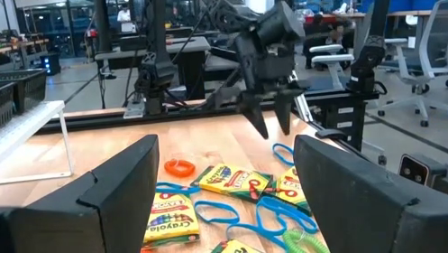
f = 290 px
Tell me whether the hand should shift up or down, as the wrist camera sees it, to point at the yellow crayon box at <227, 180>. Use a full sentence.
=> In the camera picture, the vertical way to aim at the yellow crayon box at <227, 180> is down.
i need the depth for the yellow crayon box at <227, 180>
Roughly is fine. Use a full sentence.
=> Measured from the camera, the yellow crayon box at <227, 180> is 18 in away.
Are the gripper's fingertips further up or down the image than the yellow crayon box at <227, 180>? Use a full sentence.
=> The gripper's fingertips are further up in the image.
